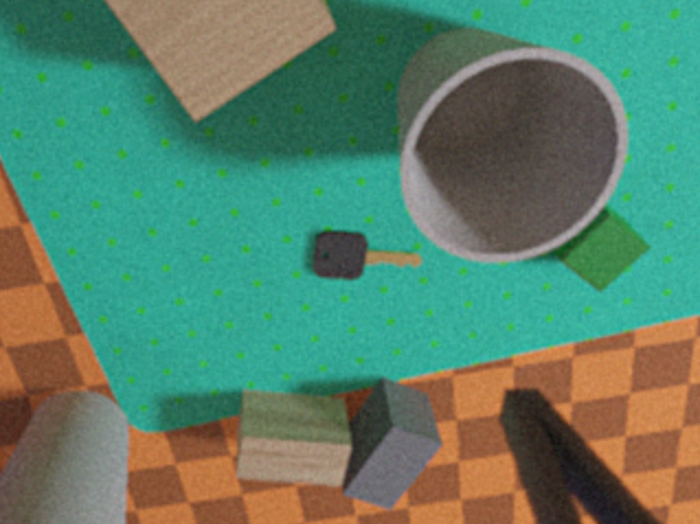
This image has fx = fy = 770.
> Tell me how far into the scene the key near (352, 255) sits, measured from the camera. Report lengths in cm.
35.8
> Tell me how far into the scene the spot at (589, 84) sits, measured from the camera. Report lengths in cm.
26.1
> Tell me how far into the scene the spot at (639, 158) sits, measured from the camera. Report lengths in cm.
35.5
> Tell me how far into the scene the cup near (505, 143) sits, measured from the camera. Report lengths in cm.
32.9
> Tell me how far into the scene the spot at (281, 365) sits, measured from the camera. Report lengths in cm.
39.0
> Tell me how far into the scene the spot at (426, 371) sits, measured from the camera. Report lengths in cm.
40.2
